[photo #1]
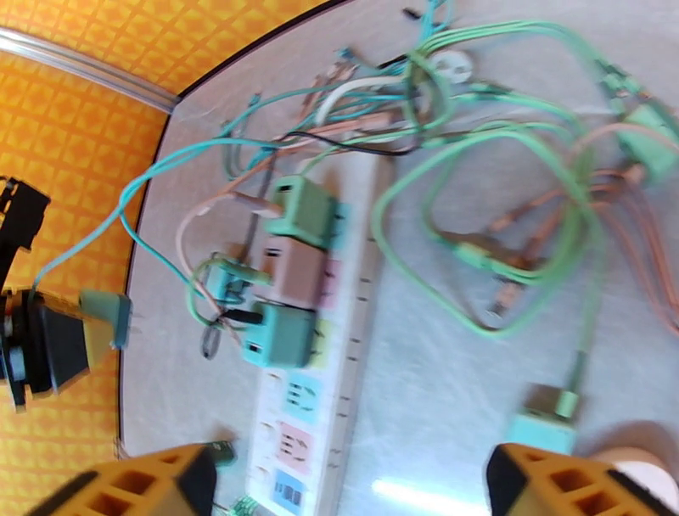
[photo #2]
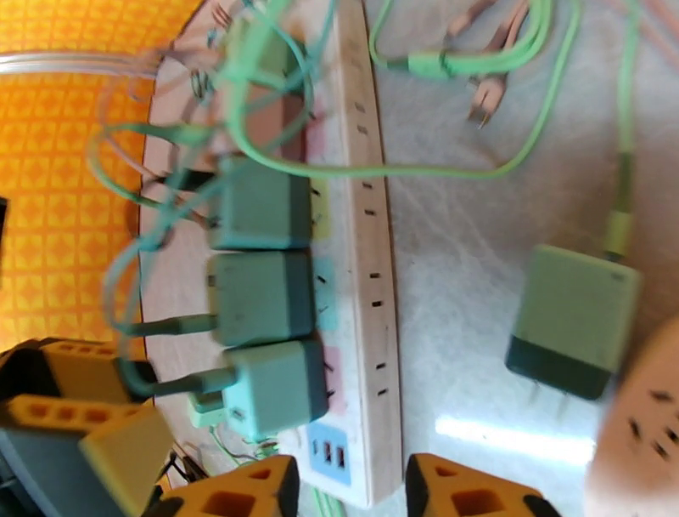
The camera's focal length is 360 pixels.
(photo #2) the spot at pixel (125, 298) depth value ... 57.2 centimeters
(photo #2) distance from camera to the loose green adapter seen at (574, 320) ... 9.4 centimeters
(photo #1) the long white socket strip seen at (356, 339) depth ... 24.9 centimeters
